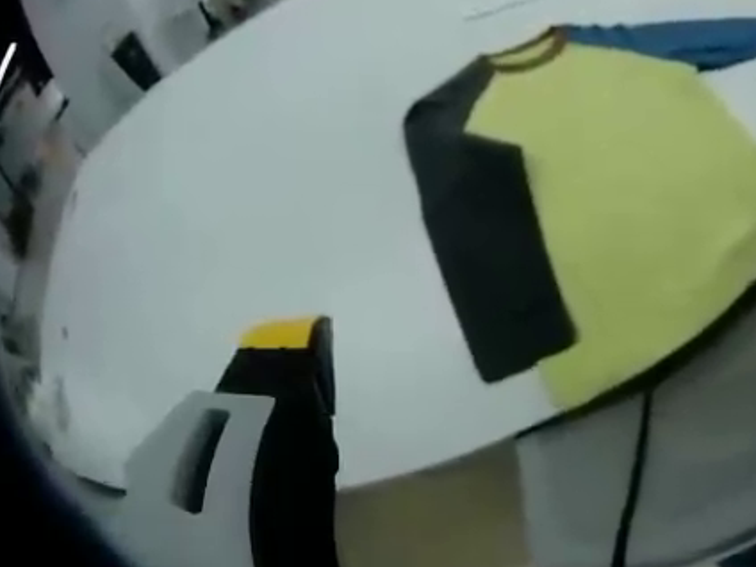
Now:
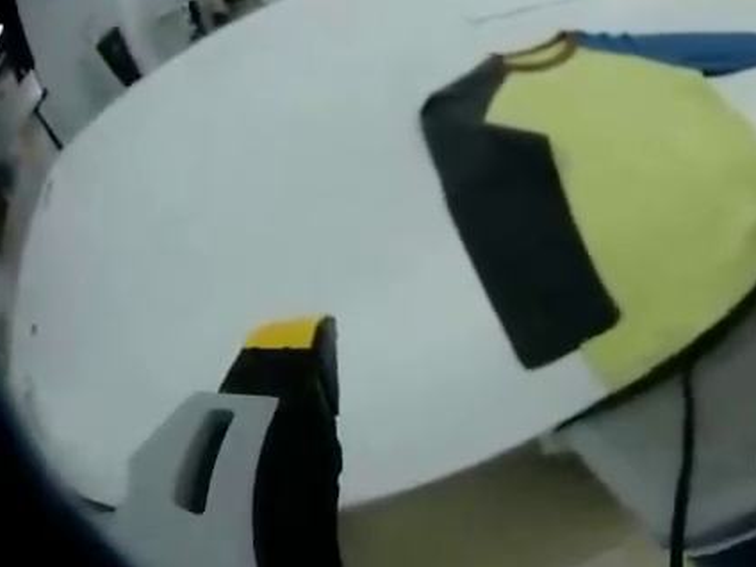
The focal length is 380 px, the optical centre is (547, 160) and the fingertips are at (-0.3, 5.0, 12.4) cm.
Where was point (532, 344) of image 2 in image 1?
[491, 360]
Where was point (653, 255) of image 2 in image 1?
[619, 275]
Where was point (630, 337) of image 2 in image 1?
[586, 359]
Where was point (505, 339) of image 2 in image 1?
[467, 353]
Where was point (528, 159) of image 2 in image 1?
[500, 172]
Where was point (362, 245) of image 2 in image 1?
[347, 255]
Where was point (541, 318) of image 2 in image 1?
[501, 334]
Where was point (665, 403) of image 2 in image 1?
[619, 426]
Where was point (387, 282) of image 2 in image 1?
[368, 292]
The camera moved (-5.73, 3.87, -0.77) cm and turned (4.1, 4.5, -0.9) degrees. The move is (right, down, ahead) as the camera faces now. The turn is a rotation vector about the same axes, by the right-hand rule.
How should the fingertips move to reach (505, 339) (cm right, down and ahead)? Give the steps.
Same point in image 1: (467, 353)
Lens distortion: too large to triangulate
Estimated depth ≈ 26.9 cm
Right of the camera ≈ -3.2 cm
Down from the camera ≈ 13.8 cm
From the fingertips = (right, down, depth) − fingertips = (-3.2, 13.8, 26.9) − (-0.3, 5.0, 12.4) = (-2.9, 8.8, 14.5) cm
Between the fingers? no
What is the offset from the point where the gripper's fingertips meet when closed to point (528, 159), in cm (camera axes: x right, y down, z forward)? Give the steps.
Same point in image 1: (500, 172)
Lens distortion: small
Corrected for the turn = (500, 172) rotated by (-4.1, -4.5, 0.9) degrees = (469, 199)
Parallax in x = 469 − 528 = -59 px
Pixels from centre = 469 − 547 = -78 px
Depth = (focal length × move right − pixels from centre × move ahead) ÷ parallax = (380 × (-5.73) − (-78) × (-0.77)) ÷ (-59) = (-2177.4 − 60.06) ÷ (-59) = -2237.46 ÷ (-59) = 37.9 cm
Right of the camera = (x − centre x) × depth ÷ focal length = (528 − 547) × 37.9 ÷ 380 = -1.9 cm
Down from the camera = (y − centre y) × depth ÷ focal length = (159 − 160) × 37.9 ÷ 380 = -0.1 cm
From the fingertips = (right, down, depth) − fingertips = (-1.9, -0.1, 37.9) − (-0.3, 5.0, 12.4) = (-1.6, -5.1, 25.5) cm
Between the fingers? no
